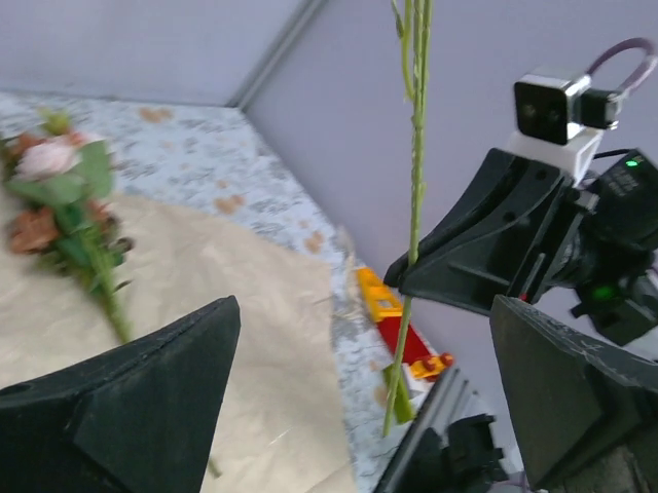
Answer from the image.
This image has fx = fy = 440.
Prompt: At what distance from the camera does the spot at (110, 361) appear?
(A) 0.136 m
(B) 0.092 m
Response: (B) 0.092 m

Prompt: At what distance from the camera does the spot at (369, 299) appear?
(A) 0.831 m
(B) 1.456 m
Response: (A) 0.831 m

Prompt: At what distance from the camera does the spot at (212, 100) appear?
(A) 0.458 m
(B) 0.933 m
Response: (B) 0.933 m

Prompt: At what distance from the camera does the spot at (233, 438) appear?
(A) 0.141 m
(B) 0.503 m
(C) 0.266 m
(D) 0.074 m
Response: (B) 0.503 m

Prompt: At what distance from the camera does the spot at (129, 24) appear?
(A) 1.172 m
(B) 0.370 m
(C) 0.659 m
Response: (C) 0.659 m

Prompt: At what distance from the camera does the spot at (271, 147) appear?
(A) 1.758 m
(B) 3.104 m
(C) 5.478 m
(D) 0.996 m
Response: (D) 0.996 m

